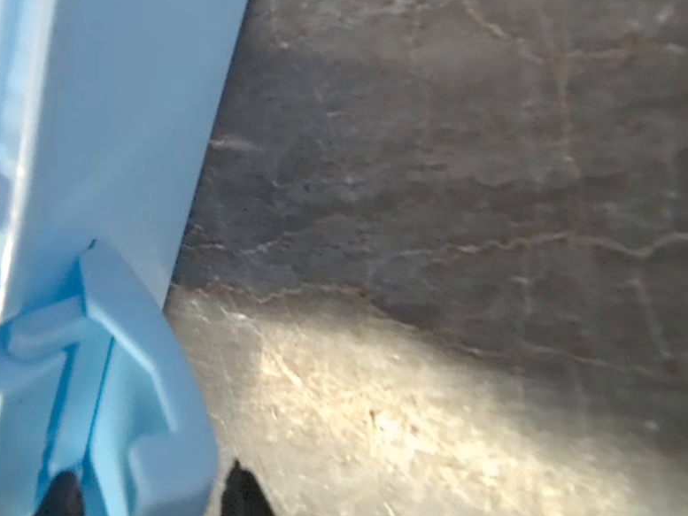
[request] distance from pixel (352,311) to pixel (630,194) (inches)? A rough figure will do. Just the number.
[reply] 2
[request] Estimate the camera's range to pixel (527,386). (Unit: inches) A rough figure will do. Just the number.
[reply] 5
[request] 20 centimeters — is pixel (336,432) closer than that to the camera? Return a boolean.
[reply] true
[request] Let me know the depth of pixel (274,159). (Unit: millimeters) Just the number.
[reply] 129
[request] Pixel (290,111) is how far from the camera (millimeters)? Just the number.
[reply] 125
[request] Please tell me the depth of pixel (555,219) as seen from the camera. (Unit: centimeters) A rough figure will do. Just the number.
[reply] 12
